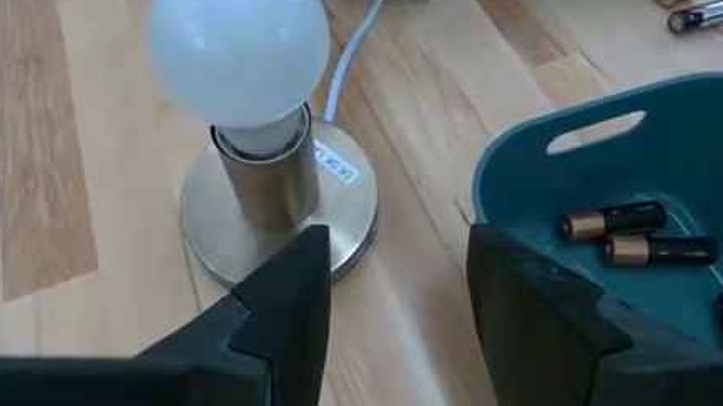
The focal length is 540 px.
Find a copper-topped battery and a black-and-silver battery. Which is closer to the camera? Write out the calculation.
Copper-topped battery: pixel (639, 218), depth: about 25.7 cm
Black-and-silver battery: pixel (693, 19), depth: about 32.9 cm
Compare the depths: 25.7 < 32.9
Closer to the camera: copper-topped battery
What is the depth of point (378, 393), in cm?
23.2
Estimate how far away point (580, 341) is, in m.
0.062
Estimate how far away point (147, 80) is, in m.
0.329
